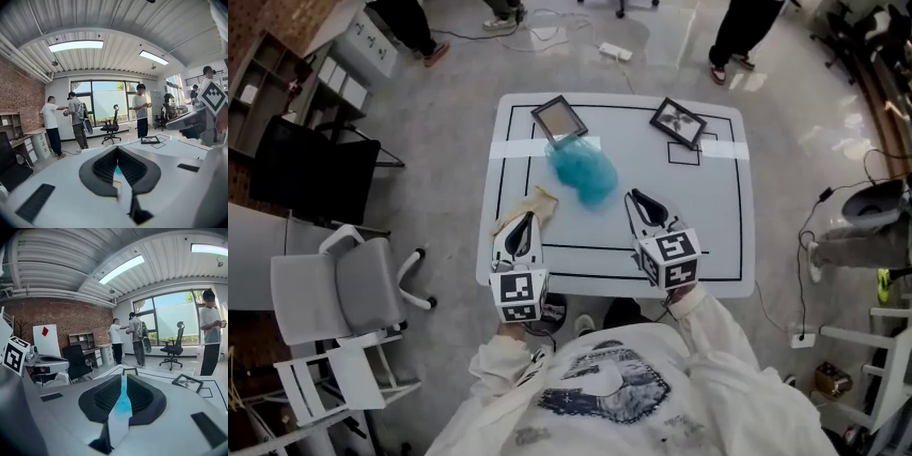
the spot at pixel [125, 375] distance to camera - 1.5 ft
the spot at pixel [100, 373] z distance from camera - 6.5 ft
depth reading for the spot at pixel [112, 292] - 6.4 ft
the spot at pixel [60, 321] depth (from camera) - 5.9 ft
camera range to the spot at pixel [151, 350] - 5.5 ft
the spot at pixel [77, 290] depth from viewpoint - 5.9 ft
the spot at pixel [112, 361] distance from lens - 8.5 ft
